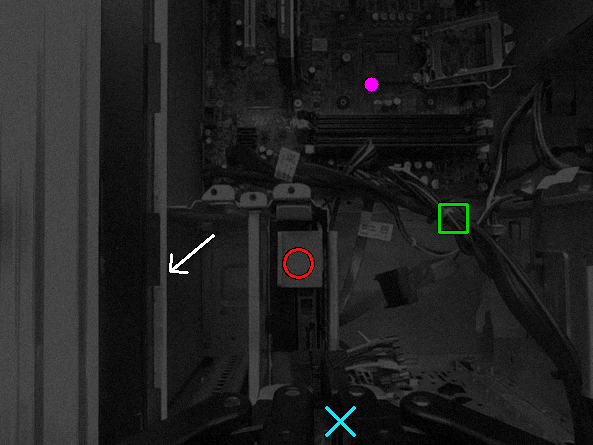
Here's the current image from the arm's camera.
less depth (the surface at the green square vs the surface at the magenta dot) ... surface at the green square
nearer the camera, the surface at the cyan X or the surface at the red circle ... surface at the cyan X
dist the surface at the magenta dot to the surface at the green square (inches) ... 5.6
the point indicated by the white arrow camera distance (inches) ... 9.4
